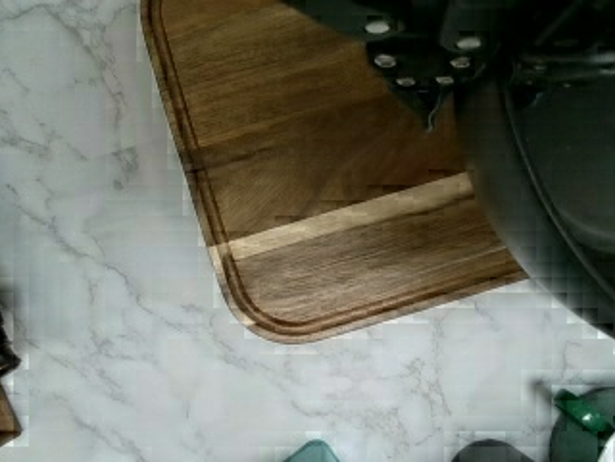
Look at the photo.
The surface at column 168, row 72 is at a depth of 0.44 m.
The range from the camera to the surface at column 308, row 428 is 0.45 m.
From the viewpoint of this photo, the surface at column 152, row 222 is 0.45 m away.
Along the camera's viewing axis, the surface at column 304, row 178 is 0.44 m out.
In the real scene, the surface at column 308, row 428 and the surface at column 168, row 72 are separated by 0.28 m, point to point.
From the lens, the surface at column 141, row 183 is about 0.45 m away.
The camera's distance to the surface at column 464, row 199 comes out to 0.44 m.
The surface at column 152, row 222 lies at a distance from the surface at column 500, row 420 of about 0.30 m.
